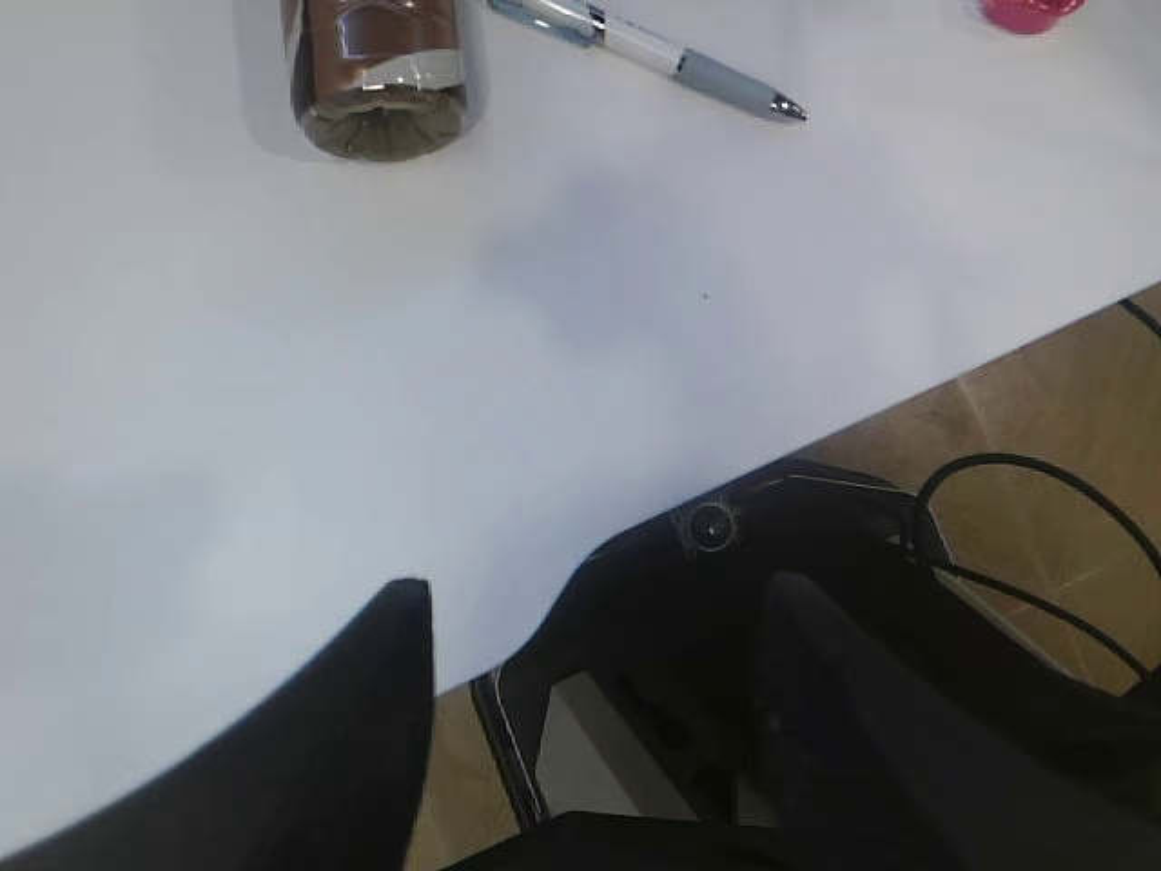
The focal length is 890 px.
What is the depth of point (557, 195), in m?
0.344
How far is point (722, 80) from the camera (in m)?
0.350
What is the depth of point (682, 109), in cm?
35.5
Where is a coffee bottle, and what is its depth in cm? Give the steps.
Position in the image: (376, 64)
Endpoints: (292, 80), (465, 80)
Size in pixels = 465 - 292 = 173 px
Physical size: about 5.5 cm
Distance from the camera = focal length * physical size / size in pixels = 890 * 5.5 / 173 = 28.3 cm
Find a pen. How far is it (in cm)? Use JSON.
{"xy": [695, 68], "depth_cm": 34.8}
